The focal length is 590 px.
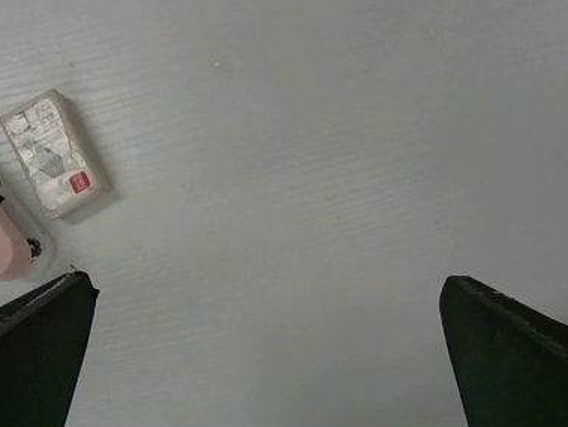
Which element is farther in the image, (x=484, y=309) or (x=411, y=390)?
(x=411, y=390)

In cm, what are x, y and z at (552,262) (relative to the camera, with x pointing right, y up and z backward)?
(13.0, -2.4, -29.1)

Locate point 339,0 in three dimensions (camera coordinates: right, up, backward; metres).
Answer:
(0.027, 0.106, -0.293)

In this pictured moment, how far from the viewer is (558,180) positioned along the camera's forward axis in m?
0.29

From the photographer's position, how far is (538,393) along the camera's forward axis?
97 millimetres

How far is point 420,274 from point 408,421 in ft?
0.23

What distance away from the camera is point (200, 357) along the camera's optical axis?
284 mm

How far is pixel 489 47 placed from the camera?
0.29 metres

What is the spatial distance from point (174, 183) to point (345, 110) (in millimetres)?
91

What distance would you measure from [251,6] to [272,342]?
165 millimetres

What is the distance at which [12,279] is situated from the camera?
10.04 inches

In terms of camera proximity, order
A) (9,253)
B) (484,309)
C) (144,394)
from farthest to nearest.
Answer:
(144,394)
(9,253)
(484,309)

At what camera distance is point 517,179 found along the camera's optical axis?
0.29 metres

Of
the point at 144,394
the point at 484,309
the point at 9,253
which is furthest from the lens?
the point at 144,394

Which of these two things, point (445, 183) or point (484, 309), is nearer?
point (484, 309)

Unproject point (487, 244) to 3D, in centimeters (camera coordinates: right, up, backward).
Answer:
(9.9, -1.5, -29.0)

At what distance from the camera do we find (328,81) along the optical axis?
29.1cm

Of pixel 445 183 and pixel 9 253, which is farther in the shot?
pixel 445 183

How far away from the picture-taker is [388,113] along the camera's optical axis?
29.1 cm

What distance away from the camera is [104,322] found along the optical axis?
0.928 ft

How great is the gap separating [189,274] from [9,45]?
14.5cm

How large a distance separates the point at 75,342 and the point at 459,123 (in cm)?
21.8

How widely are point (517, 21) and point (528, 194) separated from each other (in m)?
0.09
